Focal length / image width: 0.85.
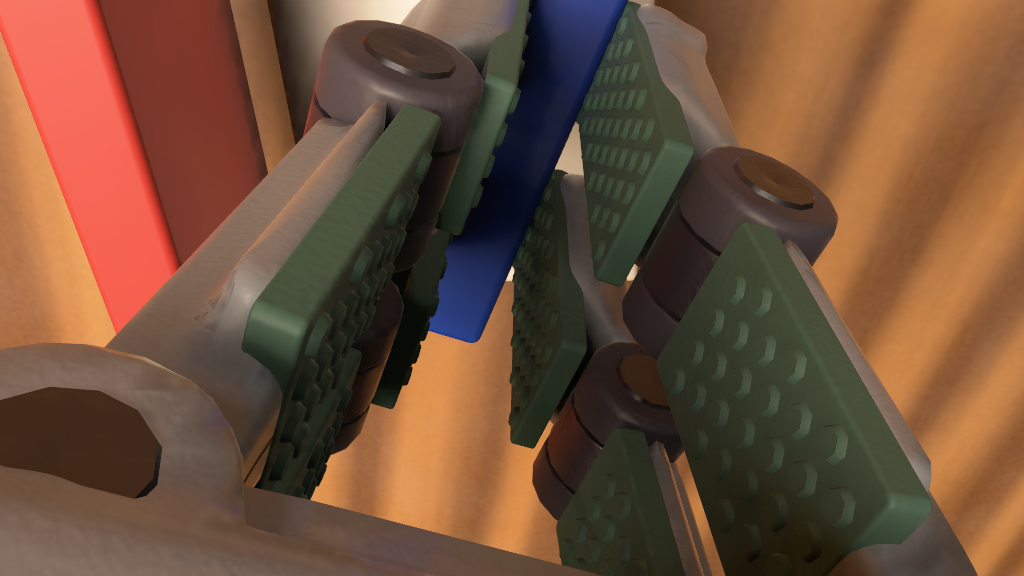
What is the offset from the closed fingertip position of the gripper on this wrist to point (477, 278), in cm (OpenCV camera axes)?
(-0.7, 1.4, 2.7)

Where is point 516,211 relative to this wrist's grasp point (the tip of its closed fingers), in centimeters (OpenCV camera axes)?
(0.0, 0.3, 1.8)

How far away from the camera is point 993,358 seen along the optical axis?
329 mm

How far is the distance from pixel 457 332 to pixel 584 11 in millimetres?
64

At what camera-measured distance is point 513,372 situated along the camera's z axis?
12.8 centimetres

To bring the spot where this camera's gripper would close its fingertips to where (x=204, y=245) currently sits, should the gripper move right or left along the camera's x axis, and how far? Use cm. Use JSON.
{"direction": "left", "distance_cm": 2.3}

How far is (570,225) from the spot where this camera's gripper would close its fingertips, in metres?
0.011

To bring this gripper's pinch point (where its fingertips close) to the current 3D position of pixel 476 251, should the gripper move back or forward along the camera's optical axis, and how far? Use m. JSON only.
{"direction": "forward", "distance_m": 0.023}

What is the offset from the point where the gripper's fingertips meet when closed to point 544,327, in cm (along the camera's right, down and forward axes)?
(0.3, 2.2, -0.8)

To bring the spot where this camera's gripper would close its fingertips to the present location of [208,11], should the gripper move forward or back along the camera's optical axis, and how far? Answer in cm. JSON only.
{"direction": "forward", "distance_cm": 6.8}

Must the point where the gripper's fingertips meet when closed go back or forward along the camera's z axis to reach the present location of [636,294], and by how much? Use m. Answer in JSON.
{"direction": "back", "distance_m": 0.030}

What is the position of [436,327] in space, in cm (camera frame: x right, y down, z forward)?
(-1.4, 0.7, 16.2)

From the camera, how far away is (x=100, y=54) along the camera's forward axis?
5.08 inches

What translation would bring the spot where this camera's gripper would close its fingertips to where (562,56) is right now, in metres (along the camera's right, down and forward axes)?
(0.006, -0.019, 0.002)

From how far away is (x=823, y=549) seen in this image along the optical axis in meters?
0.064

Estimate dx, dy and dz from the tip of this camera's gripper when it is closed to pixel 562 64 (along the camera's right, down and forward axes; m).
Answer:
(0.006, -0.018, 0.003)

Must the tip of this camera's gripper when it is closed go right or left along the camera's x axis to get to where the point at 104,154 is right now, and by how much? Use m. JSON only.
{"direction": "left", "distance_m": 0.066}

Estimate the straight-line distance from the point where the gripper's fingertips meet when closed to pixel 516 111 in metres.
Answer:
0.014
